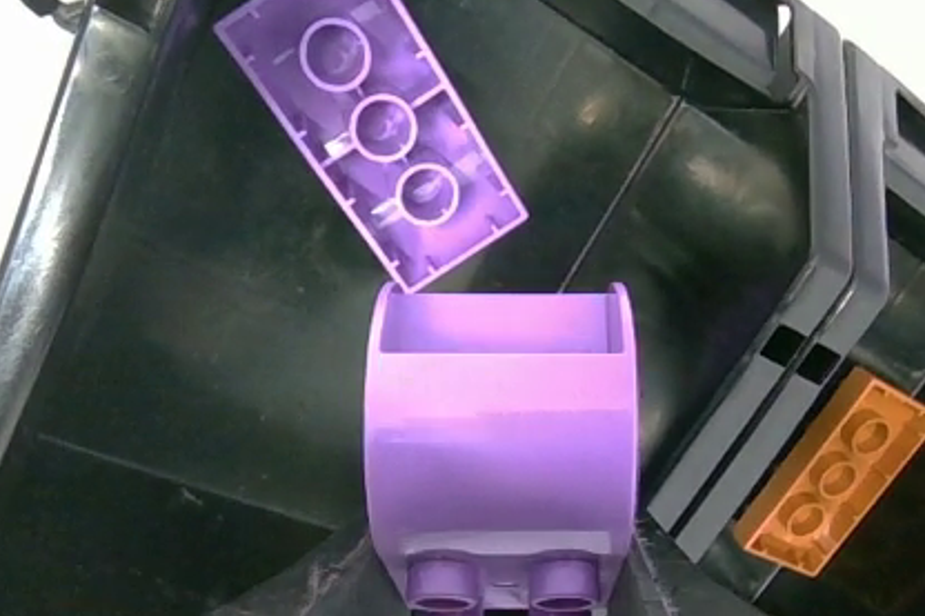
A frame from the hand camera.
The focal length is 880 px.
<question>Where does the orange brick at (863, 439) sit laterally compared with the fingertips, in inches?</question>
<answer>right by 4.1 inches</answer>
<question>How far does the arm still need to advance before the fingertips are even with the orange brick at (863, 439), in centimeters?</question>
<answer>~8.0 centimeters</answer>
